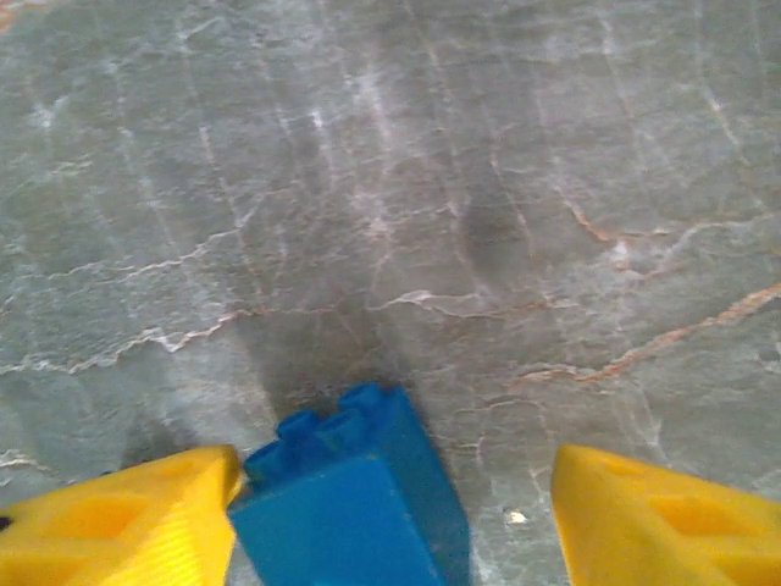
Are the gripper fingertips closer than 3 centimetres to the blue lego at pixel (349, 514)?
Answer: yes
